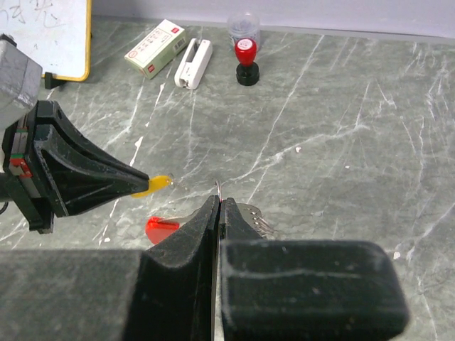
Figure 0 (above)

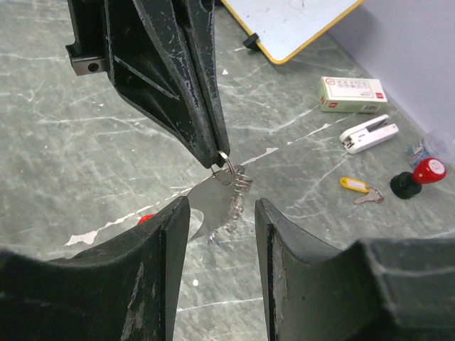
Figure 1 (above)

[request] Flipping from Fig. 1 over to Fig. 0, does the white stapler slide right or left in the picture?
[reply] Left
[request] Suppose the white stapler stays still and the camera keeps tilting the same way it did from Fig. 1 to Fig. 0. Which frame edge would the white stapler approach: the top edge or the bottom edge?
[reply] The top edge
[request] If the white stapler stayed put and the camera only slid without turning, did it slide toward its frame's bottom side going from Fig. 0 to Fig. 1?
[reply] No
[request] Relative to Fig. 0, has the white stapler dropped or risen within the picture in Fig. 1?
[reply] Dropped
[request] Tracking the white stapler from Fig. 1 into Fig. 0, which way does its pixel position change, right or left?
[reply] Left
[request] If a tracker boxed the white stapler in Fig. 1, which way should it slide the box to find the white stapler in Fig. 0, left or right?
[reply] Left
